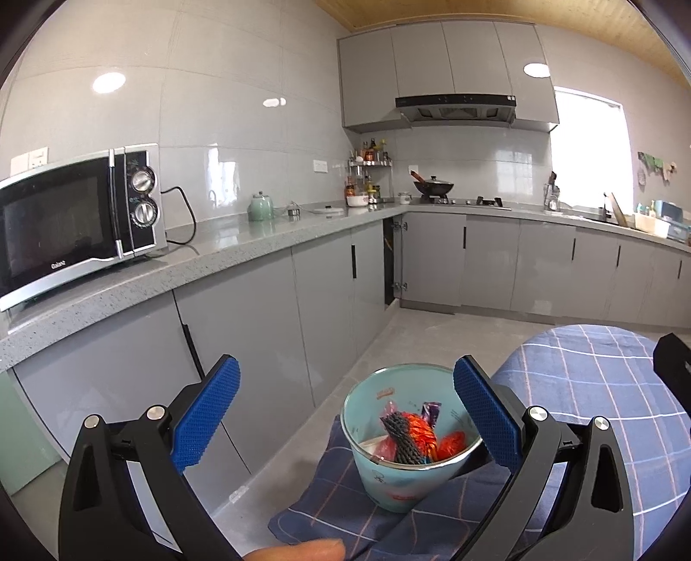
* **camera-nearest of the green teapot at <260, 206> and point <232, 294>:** point <232, 294>
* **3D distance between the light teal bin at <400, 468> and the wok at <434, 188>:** 6.2 feet
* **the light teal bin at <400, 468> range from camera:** 0.8 feet
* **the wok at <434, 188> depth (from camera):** 5.9 feet
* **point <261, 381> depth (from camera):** 2.3 feet
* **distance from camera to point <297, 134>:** 5.0 feet
